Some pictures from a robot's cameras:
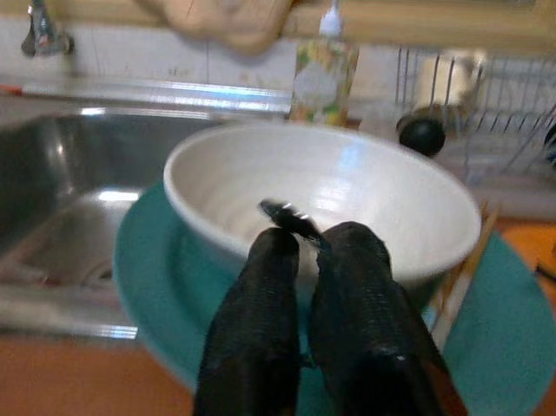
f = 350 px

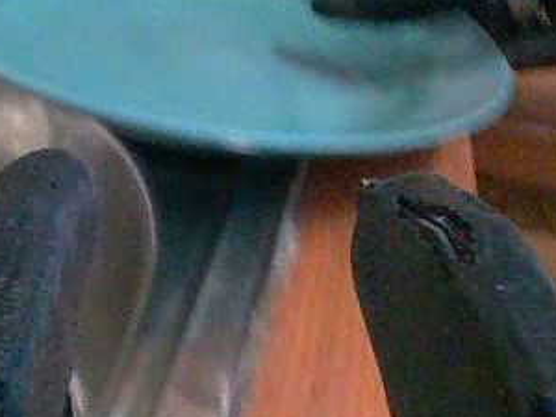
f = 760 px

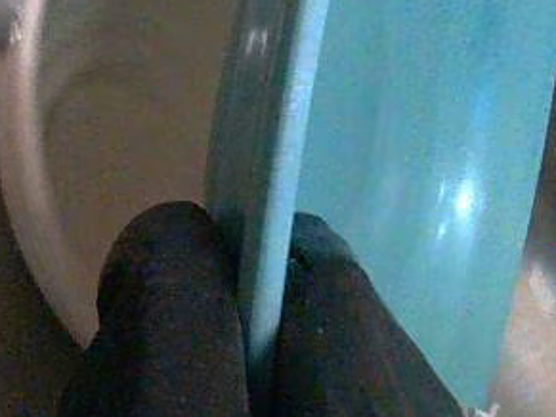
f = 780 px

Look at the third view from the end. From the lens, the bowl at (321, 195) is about 9.8 inches away.
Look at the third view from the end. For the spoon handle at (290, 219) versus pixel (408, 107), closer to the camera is the spoon handle at (290, 219).
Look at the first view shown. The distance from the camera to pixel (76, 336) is 7.0 inches.
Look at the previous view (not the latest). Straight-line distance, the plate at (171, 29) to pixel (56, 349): 10.8 inches.
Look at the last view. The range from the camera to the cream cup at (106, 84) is 9.6 inches.
